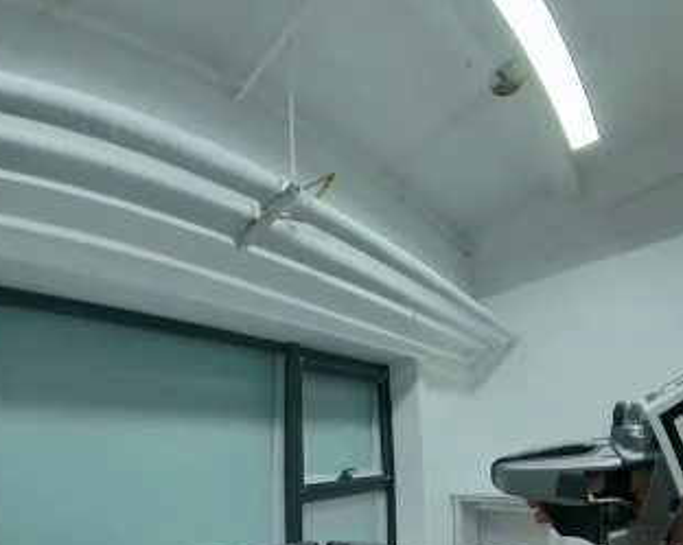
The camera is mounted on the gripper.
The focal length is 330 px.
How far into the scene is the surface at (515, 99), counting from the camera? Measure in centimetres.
It's roughly 232.9 cm from the lens.
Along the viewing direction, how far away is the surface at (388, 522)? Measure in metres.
1.976 m from the camera.
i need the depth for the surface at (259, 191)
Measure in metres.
About 1.196 m from the camera.
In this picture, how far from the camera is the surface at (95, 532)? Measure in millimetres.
Looks like 885 mm.
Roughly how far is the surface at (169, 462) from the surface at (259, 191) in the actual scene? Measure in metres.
My estimate is 1.283 m.
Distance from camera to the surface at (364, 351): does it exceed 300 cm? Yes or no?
No.
